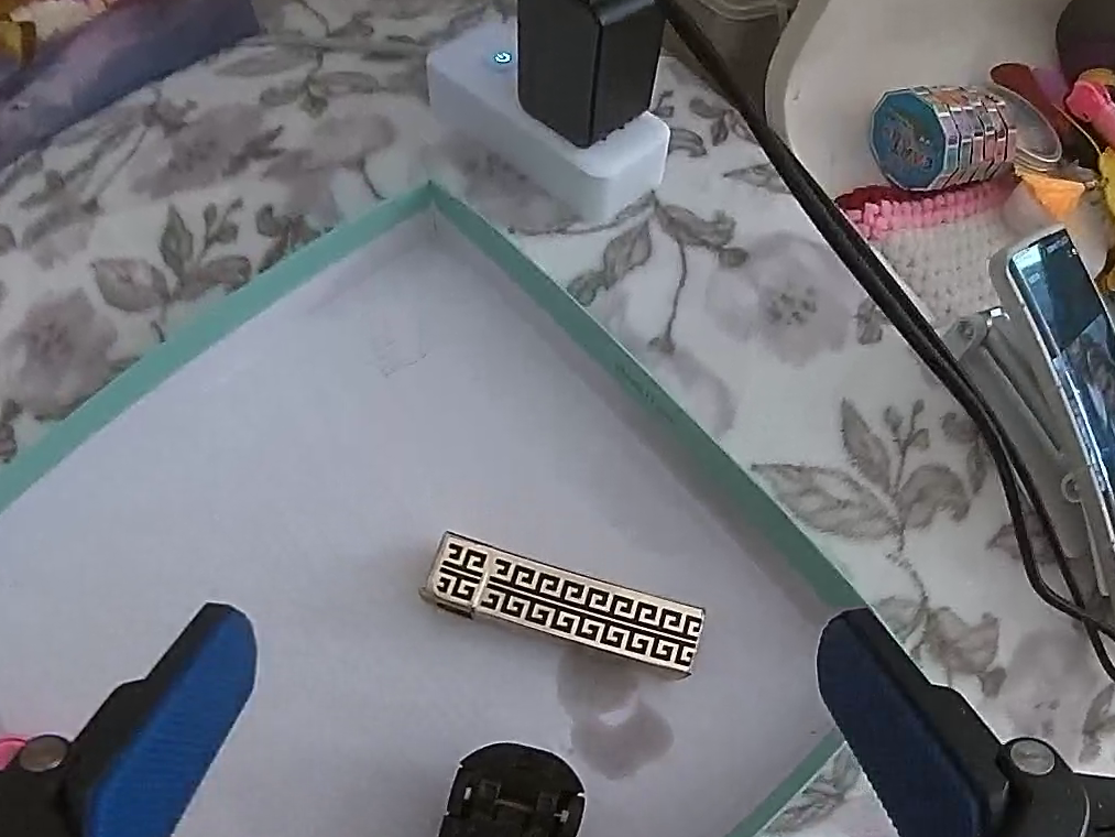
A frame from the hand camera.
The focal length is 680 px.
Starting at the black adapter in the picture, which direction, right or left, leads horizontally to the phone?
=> right
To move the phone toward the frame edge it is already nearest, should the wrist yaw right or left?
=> left
